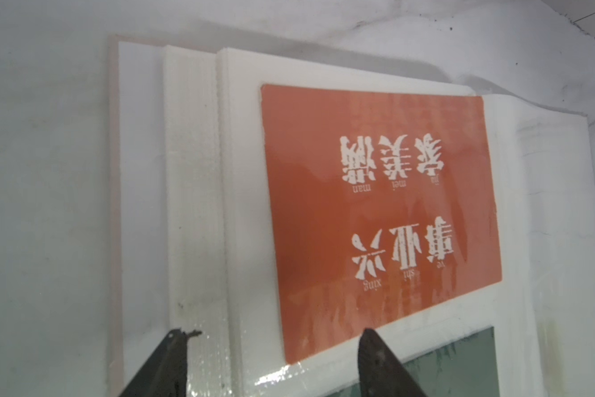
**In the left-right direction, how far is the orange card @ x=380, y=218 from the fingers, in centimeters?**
It's 5.2 centimeters to the right.

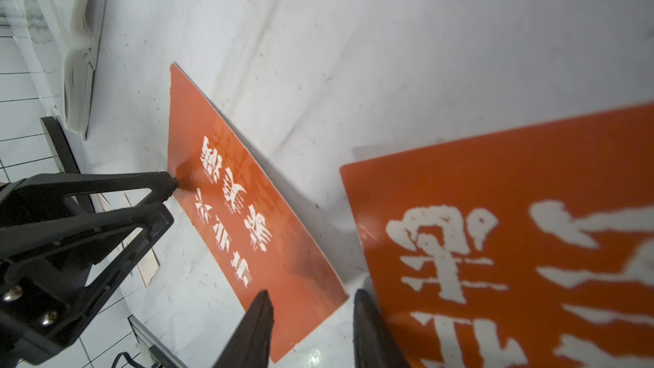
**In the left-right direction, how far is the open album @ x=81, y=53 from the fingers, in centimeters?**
It's 19.9 centimeters to the left.

